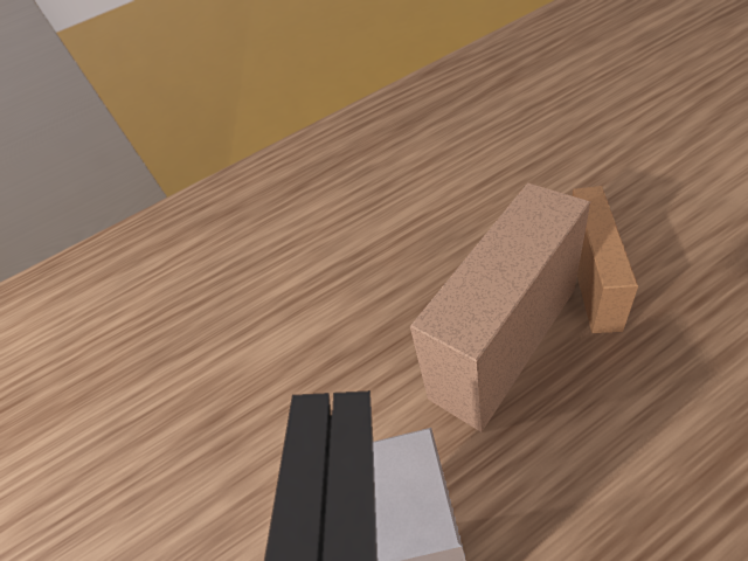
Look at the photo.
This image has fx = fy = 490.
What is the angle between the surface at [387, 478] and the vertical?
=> Around 90 deg.
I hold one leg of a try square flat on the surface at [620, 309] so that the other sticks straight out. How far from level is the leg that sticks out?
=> Around 0 deg.
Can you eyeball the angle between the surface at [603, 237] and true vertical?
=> Around 90 deg.
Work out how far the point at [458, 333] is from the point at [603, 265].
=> Around 0.11 m.
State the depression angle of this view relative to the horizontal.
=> Around 49 deg.
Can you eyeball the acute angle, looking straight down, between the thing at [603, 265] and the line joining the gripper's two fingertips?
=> Around 84 deg.
